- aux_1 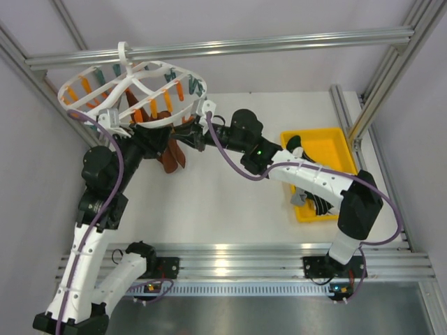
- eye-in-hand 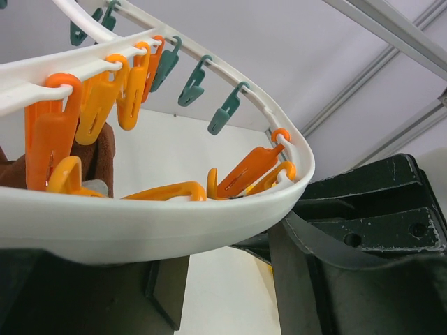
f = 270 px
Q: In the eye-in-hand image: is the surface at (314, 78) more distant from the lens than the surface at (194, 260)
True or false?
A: True.
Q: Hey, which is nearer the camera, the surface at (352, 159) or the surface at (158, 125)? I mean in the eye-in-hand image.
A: The surface at (158, 125).
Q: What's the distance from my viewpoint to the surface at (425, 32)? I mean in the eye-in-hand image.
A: 788 millimetres.
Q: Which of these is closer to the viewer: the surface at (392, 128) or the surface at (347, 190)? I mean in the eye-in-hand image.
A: The surface at (347, 190).
